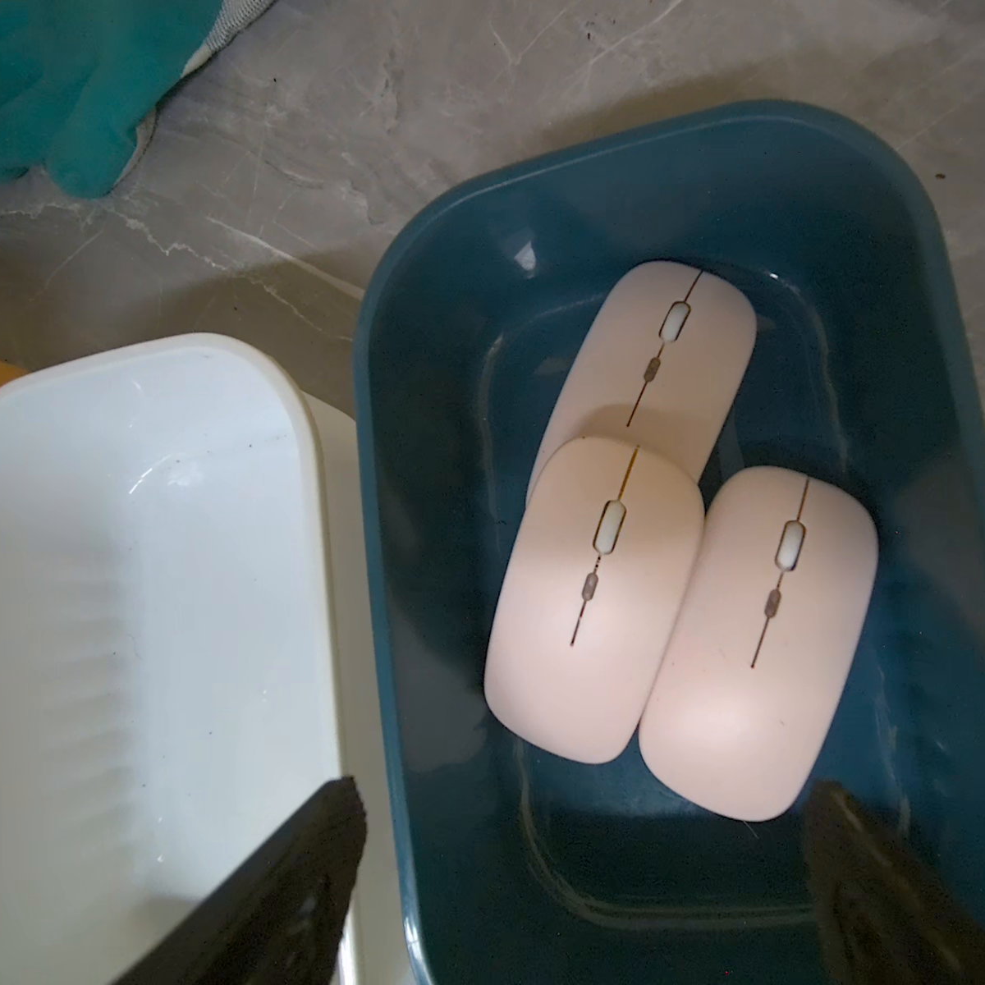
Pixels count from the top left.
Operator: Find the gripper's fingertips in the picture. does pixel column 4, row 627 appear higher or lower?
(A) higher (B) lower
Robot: A
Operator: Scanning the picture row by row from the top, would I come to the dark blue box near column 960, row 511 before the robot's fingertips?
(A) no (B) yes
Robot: B
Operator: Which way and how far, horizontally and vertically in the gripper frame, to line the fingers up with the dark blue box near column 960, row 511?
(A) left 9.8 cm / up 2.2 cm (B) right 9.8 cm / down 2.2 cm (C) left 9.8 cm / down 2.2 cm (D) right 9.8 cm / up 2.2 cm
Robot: D
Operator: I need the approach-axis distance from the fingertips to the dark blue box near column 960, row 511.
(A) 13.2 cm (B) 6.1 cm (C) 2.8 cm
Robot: B
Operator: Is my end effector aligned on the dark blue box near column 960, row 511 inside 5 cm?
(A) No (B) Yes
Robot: A
